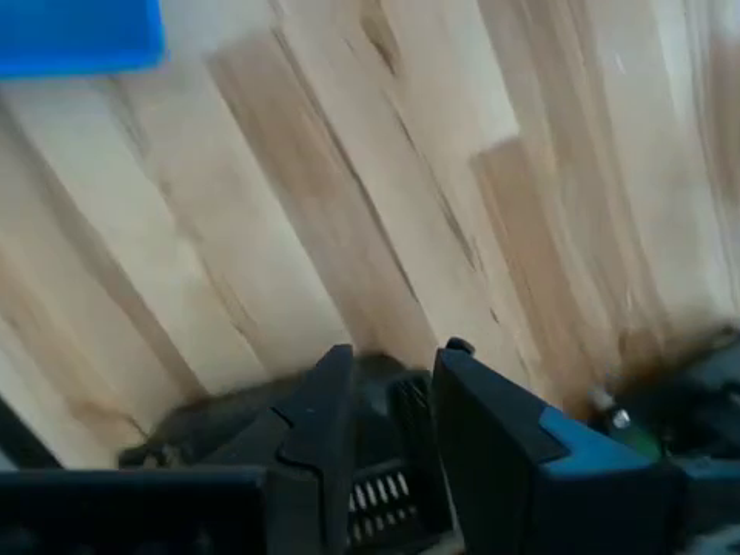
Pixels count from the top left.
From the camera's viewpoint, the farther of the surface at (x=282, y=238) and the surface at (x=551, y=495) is the surface at (x=282, y=238).
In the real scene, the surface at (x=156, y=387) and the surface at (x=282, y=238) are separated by 11.2 centimetres, point to point.
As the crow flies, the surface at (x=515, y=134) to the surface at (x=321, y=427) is 24.4 centimetres.
